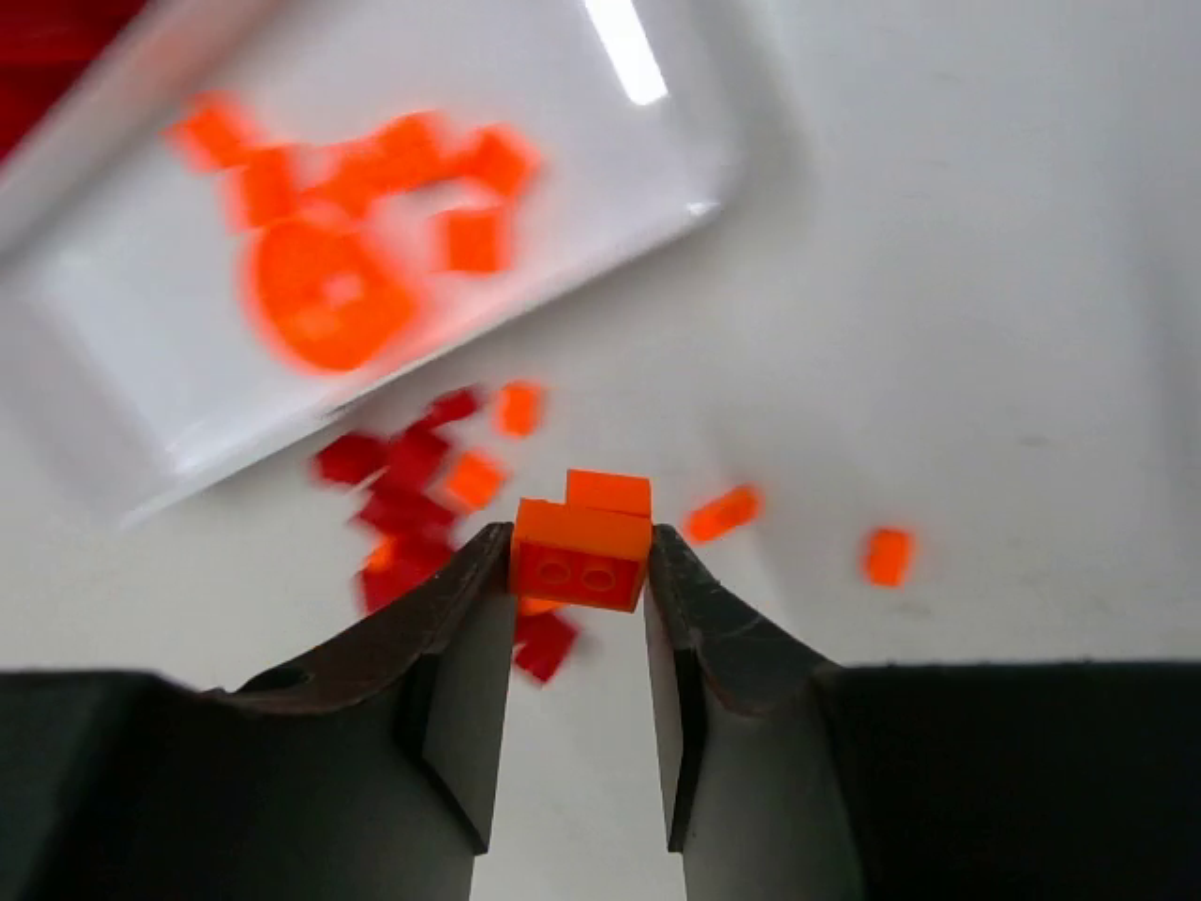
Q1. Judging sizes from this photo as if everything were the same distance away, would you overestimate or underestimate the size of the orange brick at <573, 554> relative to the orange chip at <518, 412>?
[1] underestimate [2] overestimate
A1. 2

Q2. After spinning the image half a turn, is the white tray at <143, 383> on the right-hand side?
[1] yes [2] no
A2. 1

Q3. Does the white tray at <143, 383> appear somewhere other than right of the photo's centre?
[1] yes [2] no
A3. 1

